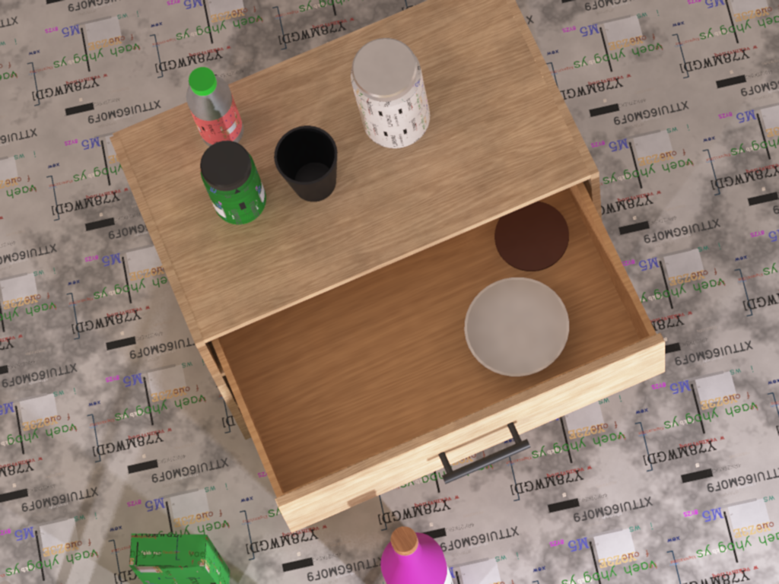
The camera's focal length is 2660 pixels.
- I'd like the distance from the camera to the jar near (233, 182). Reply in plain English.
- 2.97m or so.
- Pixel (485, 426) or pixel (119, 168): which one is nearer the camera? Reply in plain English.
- The nearer one is pixel (485, 426).
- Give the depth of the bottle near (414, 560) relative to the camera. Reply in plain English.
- I'd estimate 3.06m.
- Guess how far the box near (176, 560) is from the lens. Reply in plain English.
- Roughly 3.16m from the viewpoint.
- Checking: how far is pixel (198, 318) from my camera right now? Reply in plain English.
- Somewhere near 3.04m.
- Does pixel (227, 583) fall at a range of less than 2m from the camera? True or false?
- False.
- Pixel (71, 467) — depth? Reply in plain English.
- The depth is 3.40m.
